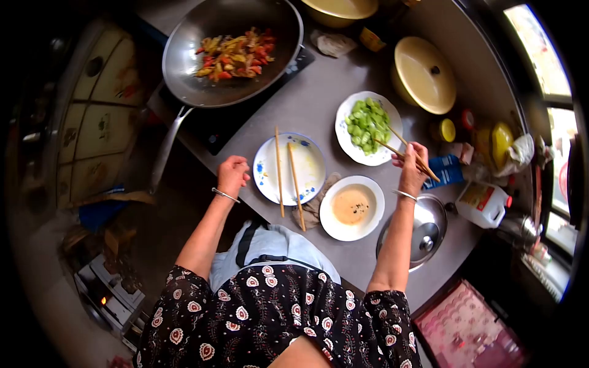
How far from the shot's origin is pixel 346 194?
20.78 inches

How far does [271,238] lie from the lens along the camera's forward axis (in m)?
0.449

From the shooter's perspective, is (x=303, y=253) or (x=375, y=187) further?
(x=375, y=187)

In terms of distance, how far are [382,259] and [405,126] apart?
18.03 inches

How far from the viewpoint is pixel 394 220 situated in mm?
339

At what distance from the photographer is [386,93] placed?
1.733ft

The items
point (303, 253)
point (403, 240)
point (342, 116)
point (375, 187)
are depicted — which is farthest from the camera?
point (375, 187)

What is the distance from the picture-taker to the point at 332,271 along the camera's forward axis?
1.375 feet

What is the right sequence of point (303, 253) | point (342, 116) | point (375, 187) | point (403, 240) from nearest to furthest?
point (403, 240) → point (303, 253) → point (342, 116) → point (375, 187)

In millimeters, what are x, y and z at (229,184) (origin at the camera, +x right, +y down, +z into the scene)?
(-134, 3, 382)

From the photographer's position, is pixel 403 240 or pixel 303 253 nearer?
pixel 403 240

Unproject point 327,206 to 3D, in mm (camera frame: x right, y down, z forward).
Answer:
(90, 64, 510)

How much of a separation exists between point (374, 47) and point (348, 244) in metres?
0.598

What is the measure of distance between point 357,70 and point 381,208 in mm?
442

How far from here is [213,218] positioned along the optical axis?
35.3cm

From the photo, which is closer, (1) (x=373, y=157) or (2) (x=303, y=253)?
(2) (x=303, y=253)

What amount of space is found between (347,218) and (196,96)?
1.714 feet

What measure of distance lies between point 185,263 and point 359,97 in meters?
0.557

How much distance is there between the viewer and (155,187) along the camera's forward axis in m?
0.336

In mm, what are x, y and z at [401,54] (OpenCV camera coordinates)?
(276, -331, 344)

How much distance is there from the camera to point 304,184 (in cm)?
51.5

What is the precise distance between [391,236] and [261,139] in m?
0.397

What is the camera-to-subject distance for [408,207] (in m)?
0.324
